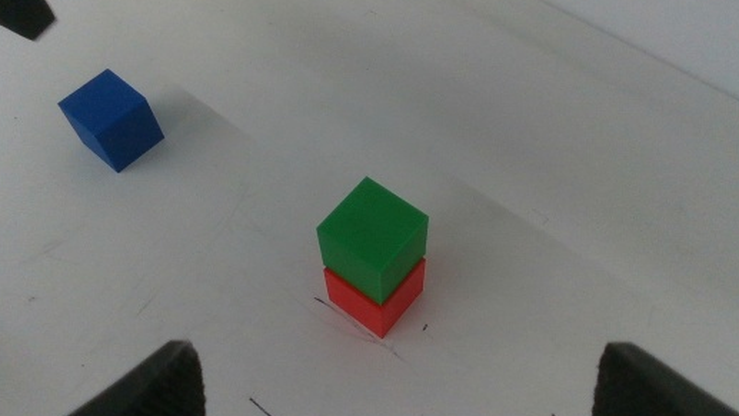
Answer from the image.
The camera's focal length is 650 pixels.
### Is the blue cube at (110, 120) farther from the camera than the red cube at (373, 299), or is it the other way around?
The blue cube.

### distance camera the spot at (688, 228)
51.5 cm.

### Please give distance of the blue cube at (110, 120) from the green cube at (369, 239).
25.0 cm.

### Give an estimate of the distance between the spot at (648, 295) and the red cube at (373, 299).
21.5 cm.

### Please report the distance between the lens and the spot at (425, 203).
52.3 cm.

